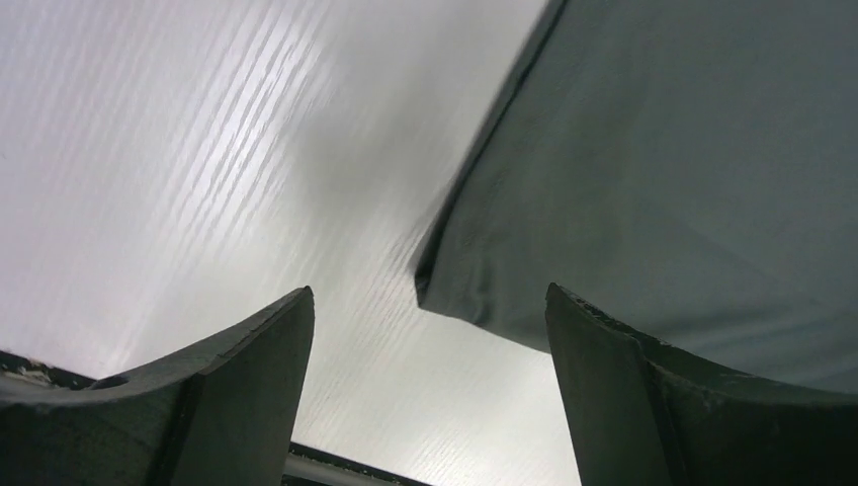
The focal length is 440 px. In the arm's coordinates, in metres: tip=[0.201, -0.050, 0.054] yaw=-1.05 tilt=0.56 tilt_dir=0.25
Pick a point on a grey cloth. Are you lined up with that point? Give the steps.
Grey cloth: pixel (657, 192)
Spot straight below the gripper: (412, 248)
Gap right in the image ≈ 0.116 m
Gap up in the image ≈ 0.021 m
Image right, in the arm's axes = (cos(yaw), sin(yaw)) = (cos(-1.05), sin(-1.05)) = (0.498, -0.867)
Image up, in the arm's axes = (-sin(yaw), cos(yaw)) = (0.867, 0.498)
Move = gap right × image right + gap up × image up = 0.116 × (0.498, -0.867) + 0.021 × (0.867, 0.498) = (0.076, -0.090) m
Target = tip + move = (0.201, -0.050) + (0.076, -0.090) = (0.277, -0.140) m
Distance to move = √(0.076² + (-0.090)²) = 0.118 m
Lined up (within 0.02 m)? 0.118 ≥ 0.02, so no
